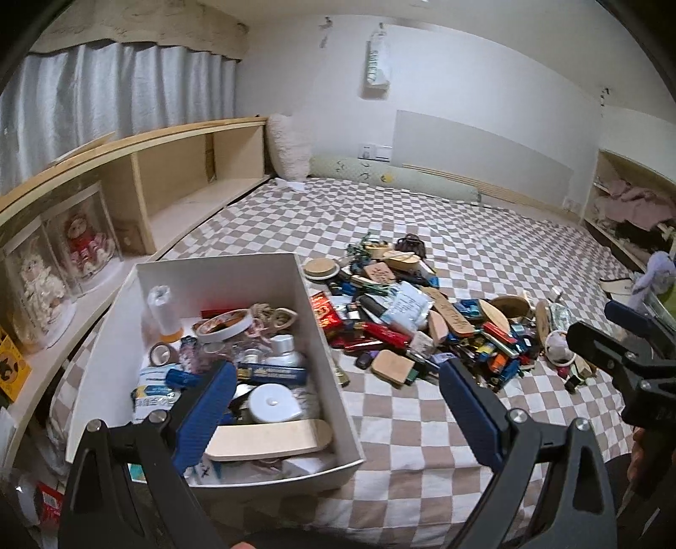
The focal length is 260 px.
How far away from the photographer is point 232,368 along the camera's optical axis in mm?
104

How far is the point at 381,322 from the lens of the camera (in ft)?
1.405

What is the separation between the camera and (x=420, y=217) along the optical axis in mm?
893

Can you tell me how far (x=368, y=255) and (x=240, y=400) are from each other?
1.403 feet

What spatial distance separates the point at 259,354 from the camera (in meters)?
0.320

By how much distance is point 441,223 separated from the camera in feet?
2.873

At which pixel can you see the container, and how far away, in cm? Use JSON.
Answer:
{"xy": [334, 372], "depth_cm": 22.5}

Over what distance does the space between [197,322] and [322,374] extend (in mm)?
250

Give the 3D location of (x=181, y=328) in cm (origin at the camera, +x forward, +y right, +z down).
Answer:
(36.0, -24.6, 6.1)

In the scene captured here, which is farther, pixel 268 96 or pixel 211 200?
pixel 268 96

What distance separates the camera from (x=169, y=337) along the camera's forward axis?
1.122 ft

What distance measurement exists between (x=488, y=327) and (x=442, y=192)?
95.4 centimetres

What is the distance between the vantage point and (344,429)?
19.8 cm

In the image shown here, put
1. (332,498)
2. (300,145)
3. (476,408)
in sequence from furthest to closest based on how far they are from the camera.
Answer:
(300,145) > (332,498) > (476,408)

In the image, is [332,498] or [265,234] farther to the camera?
[265,234]

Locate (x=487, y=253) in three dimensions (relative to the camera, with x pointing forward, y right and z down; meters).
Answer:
(0.717, 0.481, -0.117)

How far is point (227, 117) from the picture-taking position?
1.071m

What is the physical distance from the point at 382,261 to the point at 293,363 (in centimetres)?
37.6
